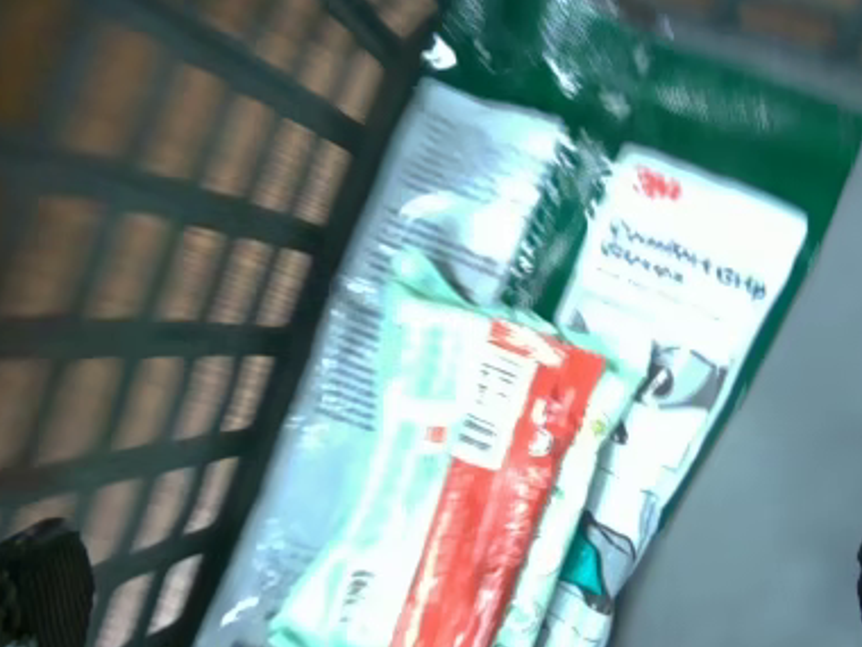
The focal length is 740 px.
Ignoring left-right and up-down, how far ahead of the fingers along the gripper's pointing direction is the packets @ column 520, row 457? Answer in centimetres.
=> 9.3 cm in the pointing direction.
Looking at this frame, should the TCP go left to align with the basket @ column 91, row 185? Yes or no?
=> Yes
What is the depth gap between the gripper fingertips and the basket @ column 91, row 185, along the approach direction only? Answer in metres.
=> 0.077 m more.
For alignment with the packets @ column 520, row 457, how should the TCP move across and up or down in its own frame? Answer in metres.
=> Shift 0.013 m to the right and 0.057 m down.
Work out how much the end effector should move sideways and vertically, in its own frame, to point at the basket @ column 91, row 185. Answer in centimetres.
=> In the end effector's frame, pointing the fingers straight at the basket @ column 91, row 185 calls for a shift of 7.9 cm to the left and 2.6 cm up.
